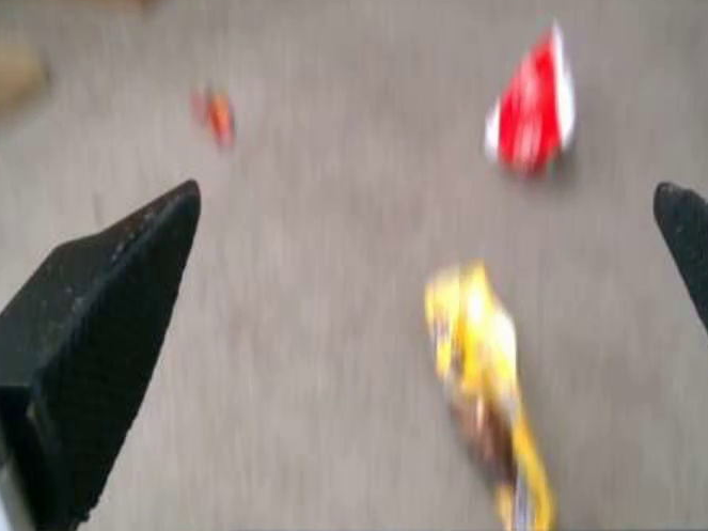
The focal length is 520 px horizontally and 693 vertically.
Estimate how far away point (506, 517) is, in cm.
37.6
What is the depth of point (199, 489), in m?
0.396
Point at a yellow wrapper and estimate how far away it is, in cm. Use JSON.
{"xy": [489, 393], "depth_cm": 40.2}
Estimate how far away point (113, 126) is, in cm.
65.2
